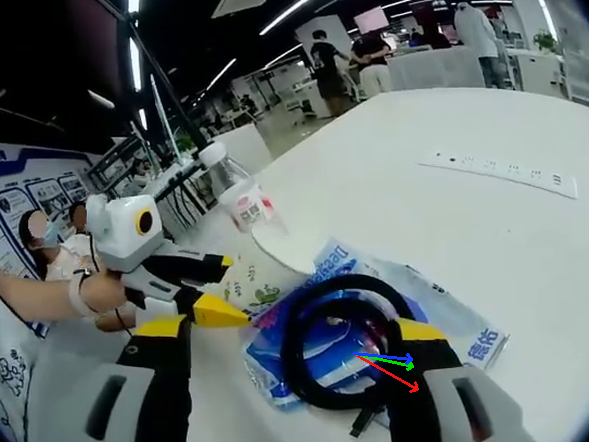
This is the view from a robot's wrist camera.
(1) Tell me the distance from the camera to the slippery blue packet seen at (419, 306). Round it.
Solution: Approx. 17 centimetres
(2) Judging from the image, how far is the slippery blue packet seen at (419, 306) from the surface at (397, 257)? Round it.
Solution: Approx. 7 centimetres
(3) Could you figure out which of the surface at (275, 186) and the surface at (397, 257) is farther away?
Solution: The surface at (275, 186)
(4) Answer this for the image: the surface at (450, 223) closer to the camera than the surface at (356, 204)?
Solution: Yep
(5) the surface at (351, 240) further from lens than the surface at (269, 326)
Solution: Yep
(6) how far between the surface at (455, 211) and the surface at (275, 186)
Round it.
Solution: Approx. 39 centimetres
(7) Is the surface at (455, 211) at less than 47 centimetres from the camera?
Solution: Yep
